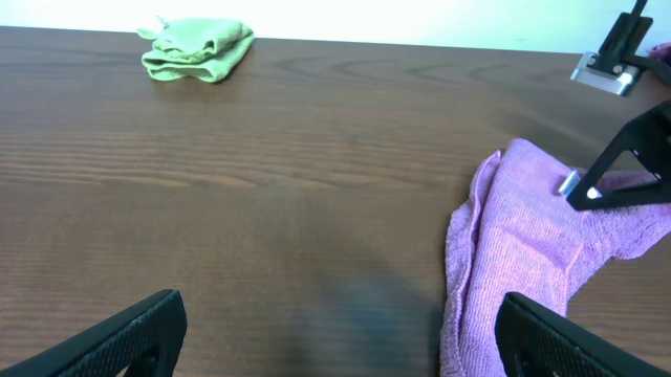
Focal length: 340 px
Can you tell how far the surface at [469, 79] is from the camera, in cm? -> 50.6
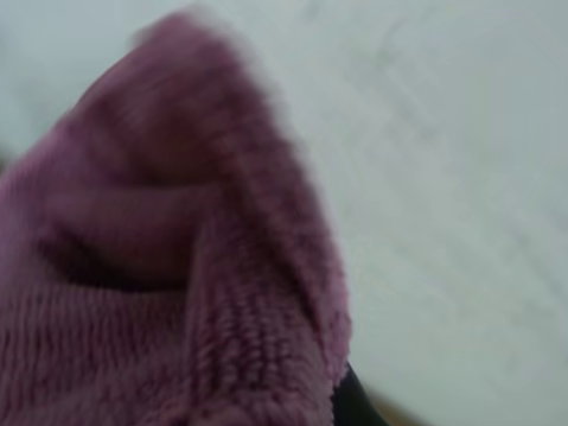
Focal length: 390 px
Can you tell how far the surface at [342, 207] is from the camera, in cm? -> 20.9
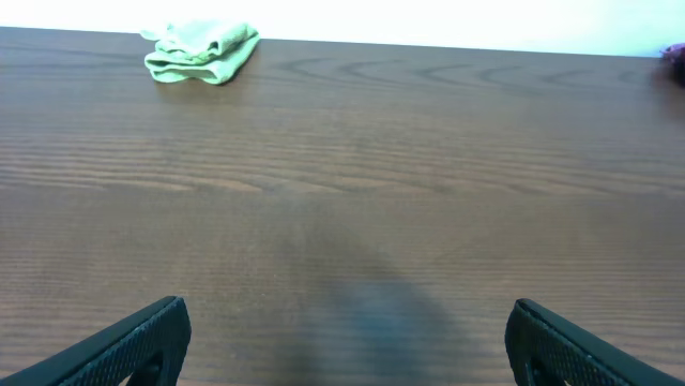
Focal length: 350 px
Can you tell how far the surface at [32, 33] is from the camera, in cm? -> 52.1
